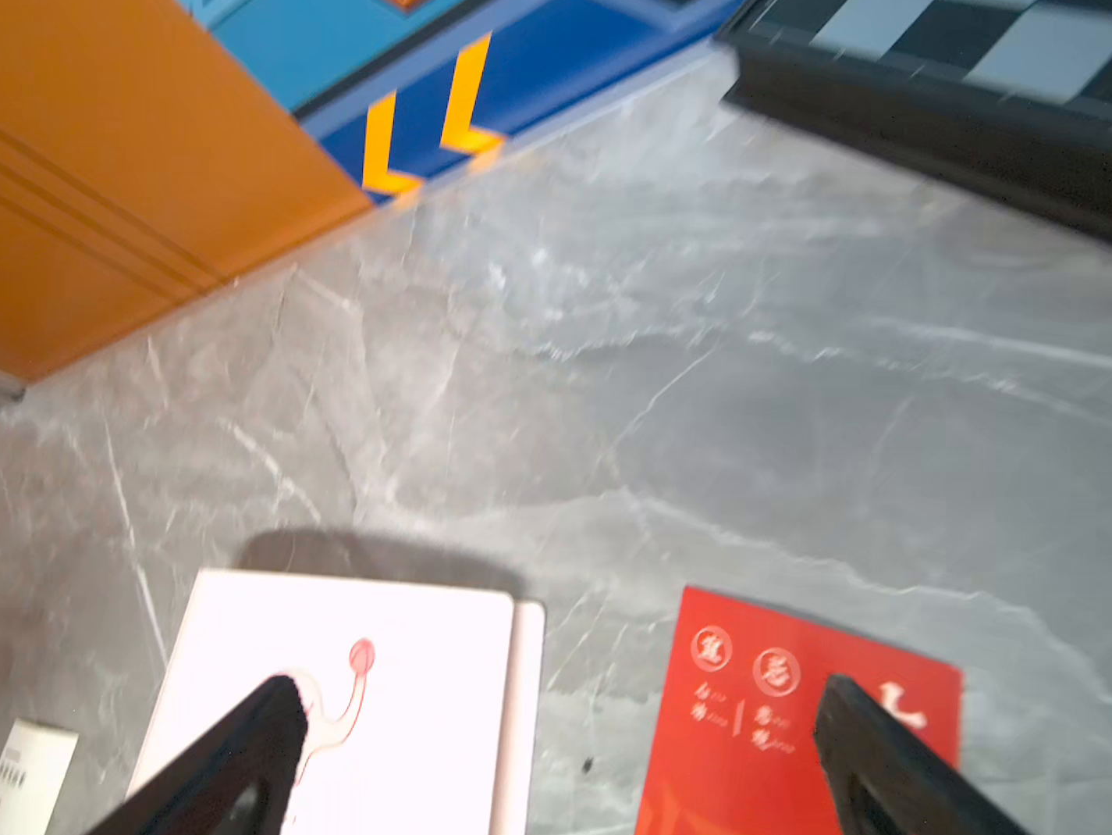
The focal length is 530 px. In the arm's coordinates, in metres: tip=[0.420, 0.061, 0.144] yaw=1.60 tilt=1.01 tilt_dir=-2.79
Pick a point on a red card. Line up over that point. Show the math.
Red card: pixel (735, 811)
Where the gripper would land: (709, 699)
Offset right in the image ≈ 0.005 m
Offset up in the image ≈ -0.033 m
Image right, in the arm's axes = (cos(yaw), sin(yaw)) = (cos(1.60), sin(1.60)) = (-0.029, 1.000)
Image up, in the arm's axes = (-sin(yaw), cos(yaw)) = (-1.000, -0.029)
Move = offset right × image right + offset up × image up = 0.005 × (-0.029, 1.000) + (-0.033) × (-1.000, -0.029) = (0.033, 0.006) m
New position = tip + move = (0.420, 0.061) + (0.033, 0.006) = (0.453, 0.067) m
Distance to move = √(0.033² + 0.006²) = 0.034 m
Lined up before moving (within 0.02 m)? 0.034 ≥ 0.02, so no
